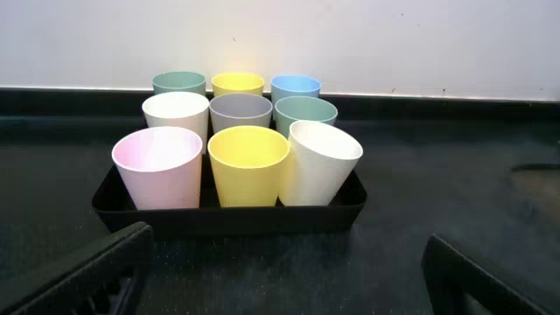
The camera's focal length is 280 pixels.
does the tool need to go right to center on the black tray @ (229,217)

no

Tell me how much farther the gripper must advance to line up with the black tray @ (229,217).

about 136 millimeters

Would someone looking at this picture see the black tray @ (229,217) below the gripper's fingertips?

no

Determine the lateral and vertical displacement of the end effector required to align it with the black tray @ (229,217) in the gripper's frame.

50 millimeters to the left; 92 millimeters down

